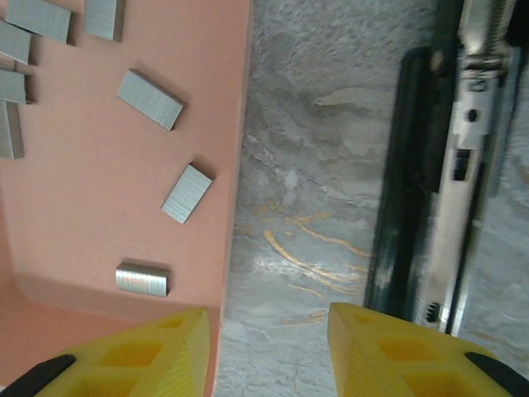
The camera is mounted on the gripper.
Operator: If this photo were flipped vertically, which side of the staples near column 188, row 193 would the black stapler near column 450, row 165 appear on, left or right?
[A] left
[B] right
Robot: B
Operator: To close the gap between the black stapler near column 450, row 165 and the staples near column 188, row 193 by moving only the black stapler near column 450, row 165, which way should the arm slide it in the image, left or right?
[A] right
[B] left
Robot: B
Operator: As a diptych made by cutting this image in two, which panel omits the part of the salmon-pink tray near column 83, row 224, right or left?
[A] right
[B] left
Robot: A
Operator: If this photo were rotated 180 degrees, would the salmon-pink tray near column 83, row 224 end up right of centre?
[A] no
[B] yes
Robot: B
